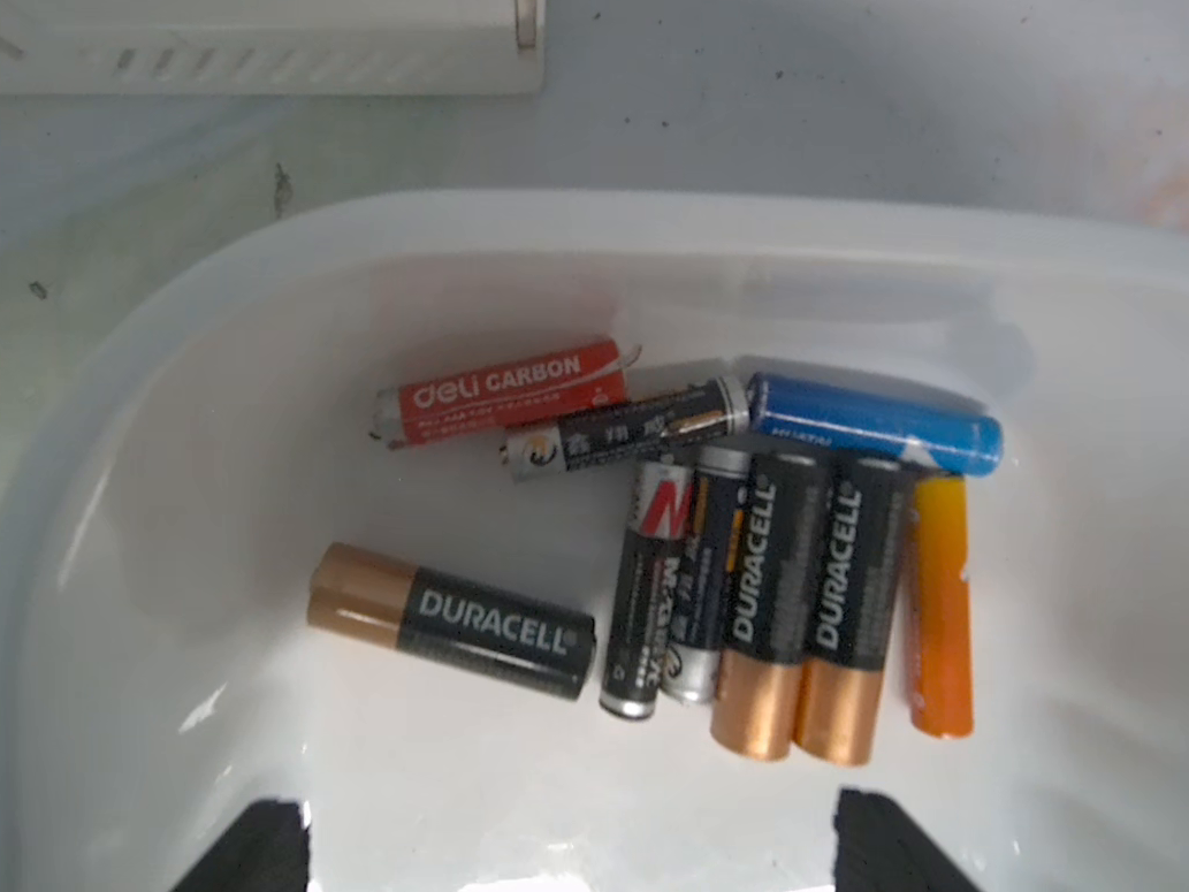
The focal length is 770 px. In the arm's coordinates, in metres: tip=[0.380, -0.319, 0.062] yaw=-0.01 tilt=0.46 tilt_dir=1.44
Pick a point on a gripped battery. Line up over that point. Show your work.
Gripped battery: pixel (694, 414)
Going straight down, the gripper lands at: (558, 683)
Gap right in the image ≈ 0.024 m
Gap up in the image ≈ 0.041 m
Image right, in the arm's axes = (cos(yaw), sin(yaw)) = (cos(-0.01), sin(-0.01)) = (1.000, -0.010)
Image up, in the arm's axes = (-sin(yaw), cos(yaw)) = (0.010, 1.000)
Move = gap right × image right + gap up × image up = 0.024 × (1.000, -0.010) + 0.041 × (0.010, 1.000) = (0.024, 0.041) m
New position = tip + move = (0.380, -0.319) + (0.024, 0.041) = (0.404, -0.278) m
Distance to move = √(0.024² + 0.041²) = 0.048 m
Lined up to begin with (within 0.02 m)? 0.048 ≥ 0.02, so no
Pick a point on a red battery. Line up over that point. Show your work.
Red battery: pixel (548, 386)
Going straight down, the gripper lands at: (558, 683)
Gap right in the image ≈ -0.001 m
Gap up in the image ≈ 0.047 m
Image right, in the arm's axes = (cos(yaw), sin(yaw)) = (cos(-0.01), sin(-0.01)) = (1.000, -0.010)
Image up, in the arm's axes = (-sin(yaw), cos(yaw)) = (0.010, 1.000)
Move = gap right × image right + gap up × image up = -0.001 × (1.000, -0.010) + 0.047 × (0.010, 1.000) = (-0.001, 0.047) m
New position = tip + move = (0.380, -0.319) + (-0.001, 0.047) = (0.379, -0.272) m
Distance to move = √((-0.001)² + 0.047²) = 0.047 m
Lined up to begin with (within 0.02 m)? 0.047 ≥ 0.02, so no
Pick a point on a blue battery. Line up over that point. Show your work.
Blue battery: pixel (801, 410)
Going straight down, the gripper lands at: (558, 683)
Gap right in the image ≈ 0.042 m
Gap up in the image ≈ 0.042 m
Image right, in the arm's axes = (cos(yaw), sin(yaw)) = (cos(-0.01), sin(-0.01)) = (1.000, -0.010)
Image up, in the arm's axes = (-sin(yaw), cos(yaw)) = (0.010, 1.000)
Move = gap right × image right + gap up × image up = 0.042 × (1.000, -0.010) + 0.042 × (0.010, 1.000) = (0.042, 0.042) m
New position = tip + move = (0.380, -0.319) + (0.042, 0.042) = (0.422, -0.277) m
Distance to move = √(0.042² + 0.042²) = 0.059 m
Lined up to begin with (within 0.02 m)? 0.059 ≥ 0.02, so no
